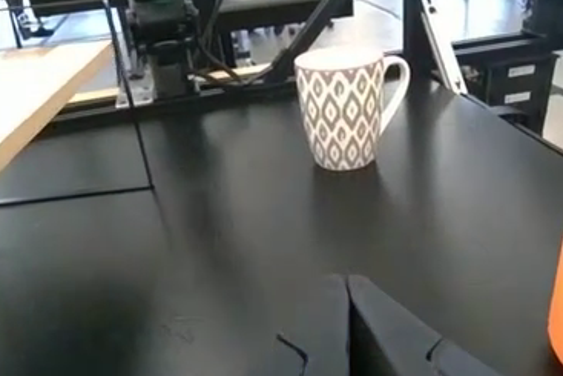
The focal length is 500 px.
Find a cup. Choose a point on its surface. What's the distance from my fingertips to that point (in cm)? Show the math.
Where the fingertips would meet: pixel (346, 302), depth ≈ 11.0 cm
Cup: pixel (348, 115), depth ≈ 46.2 cm
Forward = object depth − fingertip depth = 46.2 − 11.0 = 35.2 cm
Right of the fingertips ≈ 3.5 cm
Down from the fingertips ≈ -11.1 cm
Straight-line distance = √(forward² + right² + down²) = √(35.2² + 3.5² + (-11.1)²) = 37.1 cm
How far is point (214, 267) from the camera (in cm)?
38.5
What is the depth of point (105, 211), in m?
0.47
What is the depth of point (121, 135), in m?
0.63
